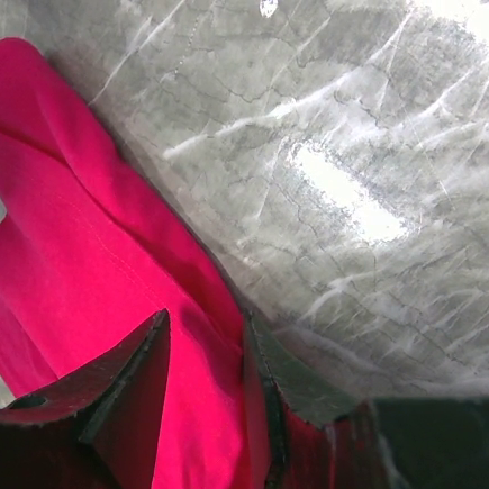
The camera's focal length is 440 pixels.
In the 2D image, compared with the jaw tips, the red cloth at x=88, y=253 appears higher.
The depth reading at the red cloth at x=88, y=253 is 19.4 centimetres.
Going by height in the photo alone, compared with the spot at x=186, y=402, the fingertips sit higher.
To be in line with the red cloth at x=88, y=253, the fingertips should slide 5.3 centimetres left.
